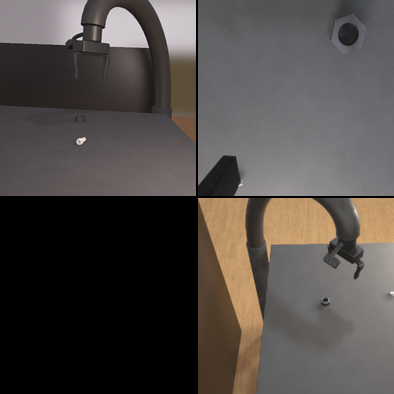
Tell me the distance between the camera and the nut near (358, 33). 21.8cm
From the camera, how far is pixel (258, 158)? 29.7cm
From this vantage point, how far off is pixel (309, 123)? 27.1cm
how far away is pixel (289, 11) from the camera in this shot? 23.6cm
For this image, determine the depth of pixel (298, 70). 25.3cm
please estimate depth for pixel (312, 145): 28.0cm
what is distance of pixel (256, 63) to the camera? 25.6cm
